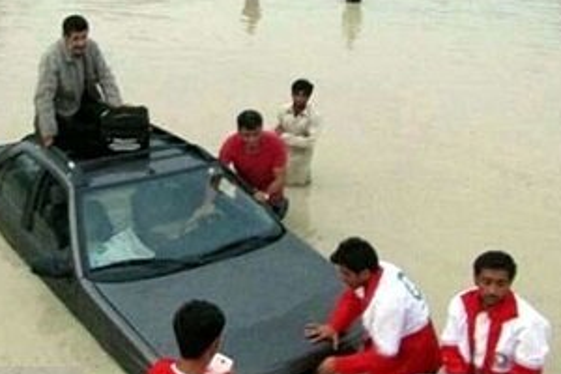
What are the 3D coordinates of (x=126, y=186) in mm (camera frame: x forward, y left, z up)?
(5854, 1019, 6)

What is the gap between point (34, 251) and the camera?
6.13m

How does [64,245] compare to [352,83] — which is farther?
[352,83]

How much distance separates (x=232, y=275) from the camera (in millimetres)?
5617

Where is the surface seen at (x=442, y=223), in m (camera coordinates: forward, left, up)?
(8.44, -1.50, -0.34)

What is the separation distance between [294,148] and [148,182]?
2.97 metres

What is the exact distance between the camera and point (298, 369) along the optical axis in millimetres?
4960

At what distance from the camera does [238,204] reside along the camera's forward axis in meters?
6.18

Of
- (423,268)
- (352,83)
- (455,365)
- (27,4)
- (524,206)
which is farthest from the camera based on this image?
(27,4)

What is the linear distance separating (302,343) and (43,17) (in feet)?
51.1

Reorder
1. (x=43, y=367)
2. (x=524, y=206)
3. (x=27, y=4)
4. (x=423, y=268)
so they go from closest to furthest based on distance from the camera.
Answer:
(x=43, y=367) < (x=423, y=268) < (x=524, y=206) < (x=27, y=4)

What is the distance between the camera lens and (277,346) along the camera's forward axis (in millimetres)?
5056

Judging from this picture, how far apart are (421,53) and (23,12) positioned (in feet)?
29.6

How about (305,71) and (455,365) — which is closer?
(455,365)

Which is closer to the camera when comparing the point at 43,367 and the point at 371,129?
the point at 43,367

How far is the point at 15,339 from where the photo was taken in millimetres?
5932

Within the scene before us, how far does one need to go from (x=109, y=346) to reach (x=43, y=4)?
16.9m

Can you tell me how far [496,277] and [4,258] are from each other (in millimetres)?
4235

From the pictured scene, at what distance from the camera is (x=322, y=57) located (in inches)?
625

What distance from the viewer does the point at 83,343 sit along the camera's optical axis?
19.1 feet

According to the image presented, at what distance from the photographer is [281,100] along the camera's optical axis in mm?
12792

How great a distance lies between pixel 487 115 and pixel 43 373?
27.4 ft

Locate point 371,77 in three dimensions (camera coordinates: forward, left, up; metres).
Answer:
(14.43, -1.46, 1.77)
